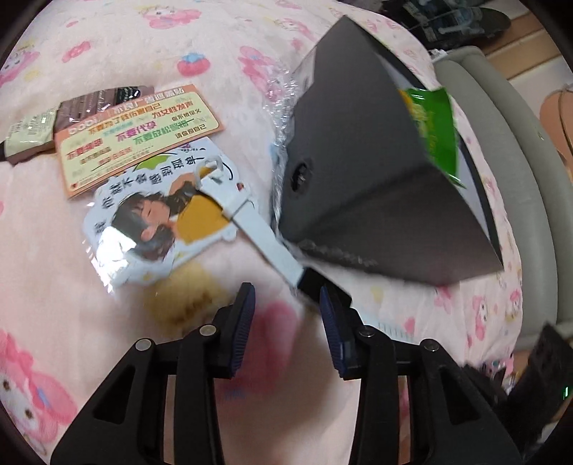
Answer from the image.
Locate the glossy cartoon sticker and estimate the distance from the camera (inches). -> column 118, row 240, 3.3 in
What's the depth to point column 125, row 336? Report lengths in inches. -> 3.0
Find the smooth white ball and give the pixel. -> no smooth white ball in this image
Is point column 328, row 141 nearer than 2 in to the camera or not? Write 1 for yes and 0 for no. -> 0
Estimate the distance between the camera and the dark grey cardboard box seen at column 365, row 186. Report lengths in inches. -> 3.1
